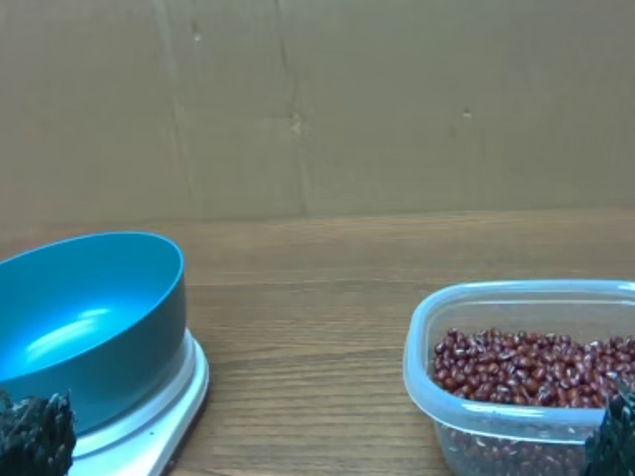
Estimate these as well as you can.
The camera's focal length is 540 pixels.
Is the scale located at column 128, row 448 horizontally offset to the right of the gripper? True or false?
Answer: False
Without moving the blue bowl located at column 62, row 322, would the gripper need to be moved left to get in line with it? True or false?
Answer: True
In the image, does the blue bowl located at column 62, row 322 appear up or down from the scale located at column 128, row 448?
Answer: Up
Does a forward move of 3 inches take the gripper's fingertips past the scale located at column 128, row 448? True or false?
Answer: False
